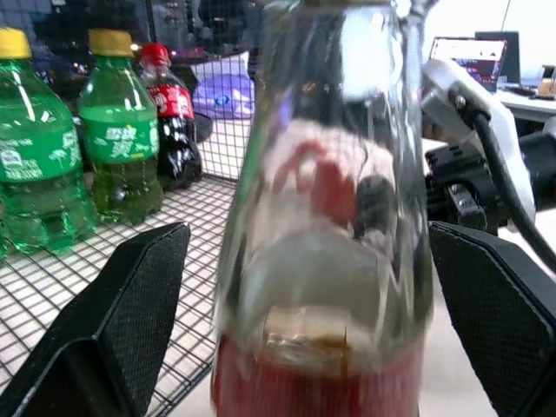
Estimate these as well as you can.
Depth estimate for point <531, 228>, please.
approximately 14 centimetres
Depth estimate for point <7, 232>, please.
approximately 25 centimetres
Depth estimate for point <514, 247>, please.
approximately 7 centimetres
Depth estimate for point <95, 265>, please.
approximately 26 centimetres
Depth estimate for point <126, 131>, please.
approximately 28 centimetres
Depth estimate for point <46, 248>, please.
approximately 28 centimetres
